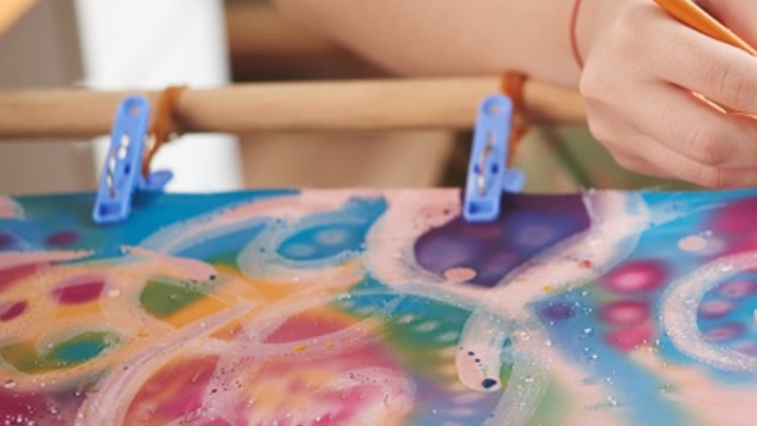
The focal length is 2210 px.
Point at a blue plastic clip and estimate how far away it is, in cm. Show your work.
Pixel: (125, 162)
Edge pixels: (111, 224), (139, 95)
Apparent size = √((139 − 111)² + (224 − 95)²) = 132 px
Physical size ≈ 4.9 cm
Depth = focal length × physical size / apparent size = 2210 × 4.9 / 132 = 82.0 cm
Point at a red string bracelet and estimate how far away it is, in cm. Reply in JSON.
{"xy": [580, 4], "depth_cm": 81.7}
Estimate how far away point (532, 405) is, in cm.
69.4
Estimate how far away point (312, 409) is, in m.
0.698
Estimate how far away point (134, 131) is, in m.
0.828
